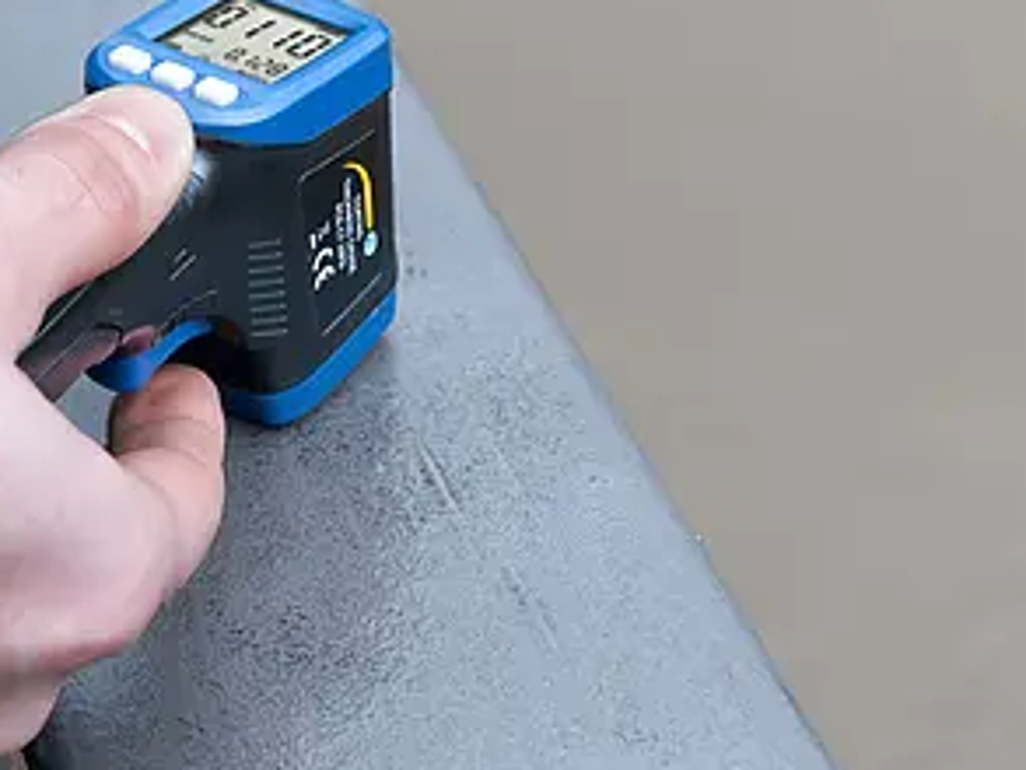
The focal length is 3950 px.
### From the camera, how far is the lcd display screen at (253, 36) (cm)? Just the number.
63.0

### How far off is the device trigger at (148, 358) from the handheld measuring device at (250, 204) (cm)? Just the number.
2.9

